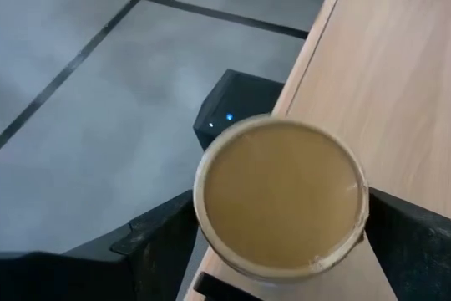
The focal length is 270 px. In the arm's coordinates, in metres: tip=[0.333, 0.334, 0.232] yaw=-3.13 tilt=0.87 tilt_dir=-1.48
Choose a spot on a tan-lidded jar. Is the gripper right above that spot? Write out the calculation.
Tan-lidded jar: at (281, 187)
Where the gripper would land: (281, 200)
Gap right in the picture ≈ 0.000 m
Gap up in the picture ≈ -0.001 m
Picture right, in the arm's axes = (cos(yaw), sin(yaw)) = (cos(-3.13), sin(-3.13)) = (-1.000, -0.012)
Picture up, in the arm's axes = (-sin(yaw), cos(yaw)) = (0.012, -1.000)
Move = gap right × picture right + gap up × picture up = 0.000 × (-1.000, -0.012) + (-0.001) × (0.012, -1.000) = (0.000, 0.001) m
Goal = tip + move = (0.333, 0.334) + (0.000, 0.001) = (0.333, 0.335) m
Length of the move = √(0.000² + 0.001²) = 0.001 m
Lined up (within 0.02 m)? 0.001 < 0.02, so yes
